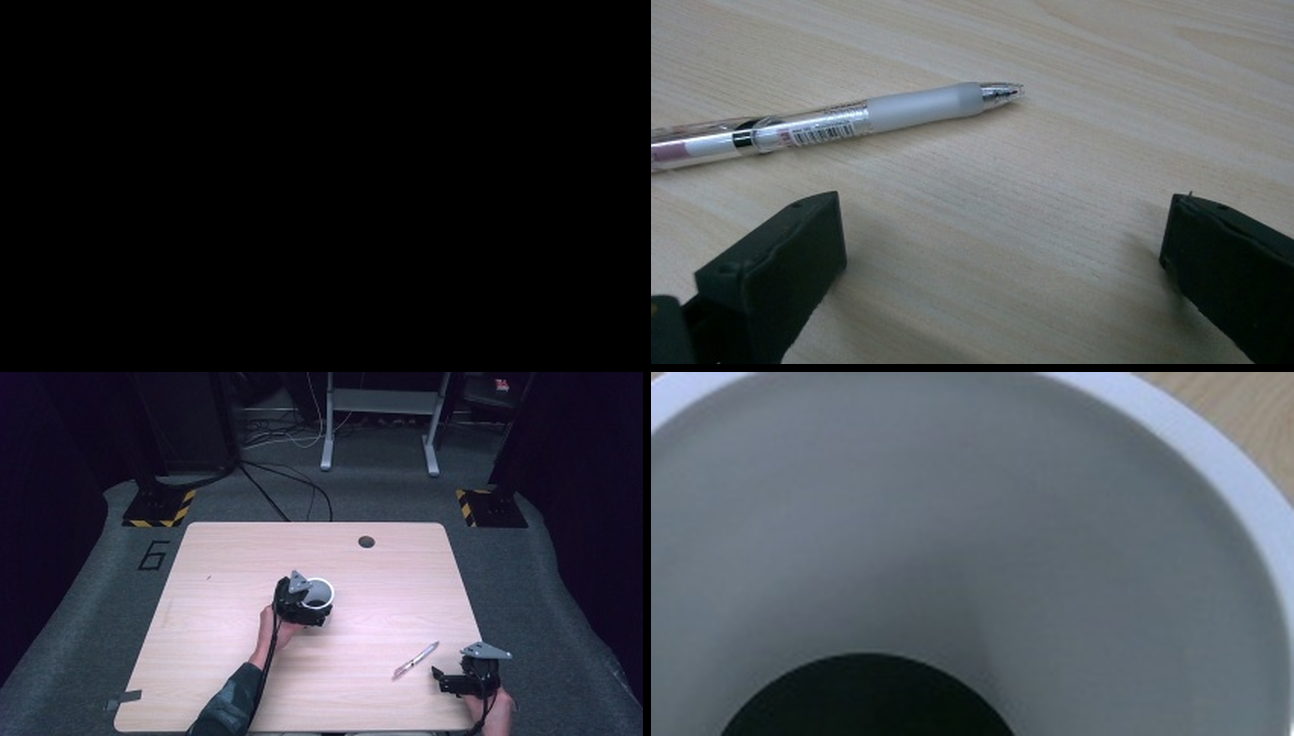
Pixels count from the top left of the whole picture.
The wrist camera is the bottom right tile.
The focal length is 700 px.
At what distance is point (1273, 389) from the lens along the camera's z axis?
0.269m

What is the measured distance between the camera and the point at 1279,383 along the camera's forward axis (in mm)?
272

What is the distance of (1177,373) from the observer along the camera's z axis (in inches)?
10.51

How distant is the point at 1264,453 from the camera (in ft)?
0.808

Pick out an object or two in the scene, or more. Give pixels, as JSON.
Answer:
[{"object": "white cup", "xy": [927, 635]}]

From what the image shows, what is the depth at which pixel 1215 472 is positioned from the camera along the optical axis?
85 millimetres
